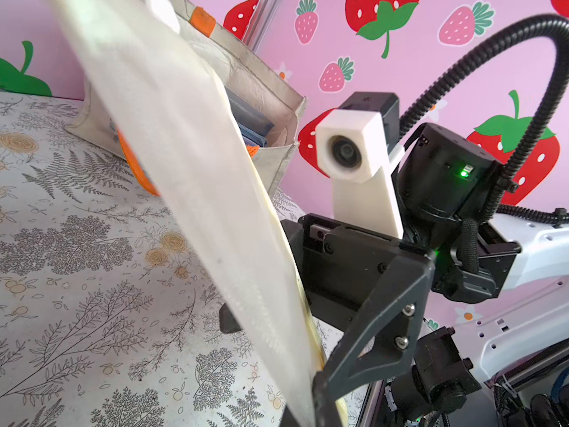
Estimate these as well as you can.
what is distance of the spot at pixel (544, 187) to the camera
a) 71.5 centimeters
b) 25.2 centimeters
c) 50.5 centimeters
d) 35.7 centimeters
c) 50.5 centimeters
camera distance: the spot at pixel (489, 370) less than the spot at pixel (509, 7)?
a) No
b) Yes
b) Yes
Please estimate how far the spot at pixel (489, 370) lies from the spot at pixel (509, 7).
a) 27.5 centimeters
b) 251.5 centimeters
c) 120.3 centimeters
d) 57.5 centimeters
d) 57.5 centimeters
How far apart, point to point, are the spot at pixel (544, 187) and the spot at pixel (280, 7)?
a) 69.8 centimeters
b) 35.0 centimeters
a) 69.8 centimeters
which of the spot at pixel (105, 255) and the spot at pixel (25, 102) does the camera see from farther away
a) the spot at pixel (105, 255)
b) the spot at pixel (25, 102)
b) the spot at pixel (25, 102)
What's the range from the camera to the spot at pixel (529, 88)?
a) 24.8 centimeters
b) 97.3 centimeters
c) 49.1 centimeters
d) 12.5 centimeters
c) 49.1 centimeters
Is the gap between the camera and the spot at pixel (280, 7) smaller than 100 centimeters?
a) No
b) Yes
b) Yes
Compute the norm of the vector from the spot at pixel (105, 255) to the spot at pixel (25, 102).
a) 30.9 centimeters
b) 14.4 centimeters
a) 30.9 centimeters
